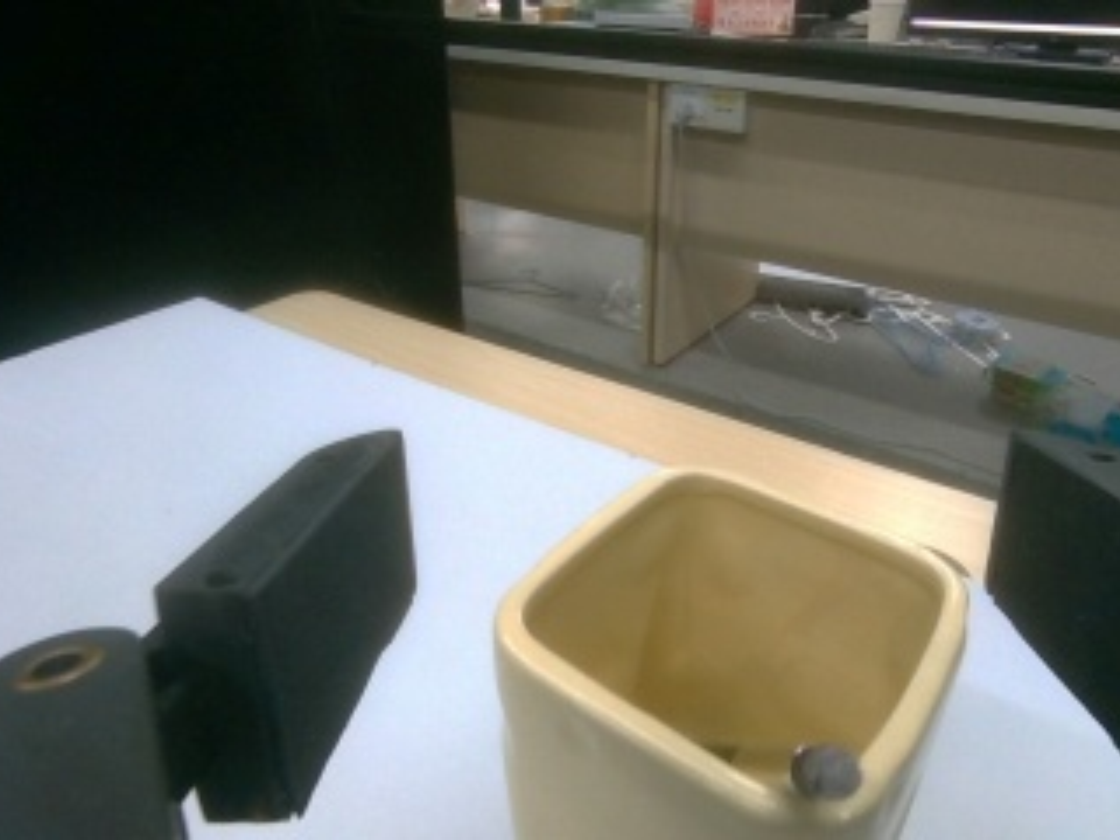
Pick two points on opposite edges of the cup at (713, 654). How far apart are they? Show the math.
Real size ≈ 9.0 cm
Edges: (502, 654), (960, 654)
Size in the image = 960 - 502 = 458 px
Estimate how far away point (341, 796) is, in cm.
23.9
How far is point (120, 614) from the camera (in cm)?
30.0
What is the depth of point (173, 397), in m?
0.442
